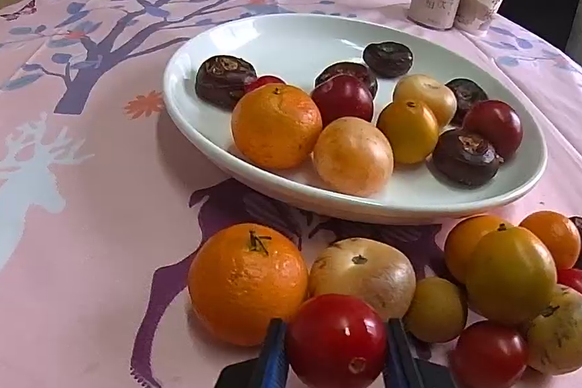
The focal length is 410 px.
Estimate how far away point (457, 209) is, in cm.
17.5
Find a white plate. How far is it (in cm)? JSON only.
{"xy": [293, 47], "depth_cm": 32.0}
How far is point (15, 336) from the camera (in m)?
0.127
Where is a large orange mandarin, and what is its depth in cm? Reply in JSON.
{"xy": [248, 274], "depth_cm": 13.5}
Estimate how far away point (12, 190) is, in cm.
17.8
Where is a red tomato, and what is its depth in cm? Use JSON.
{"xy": [337, 337], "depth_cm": 10.5}
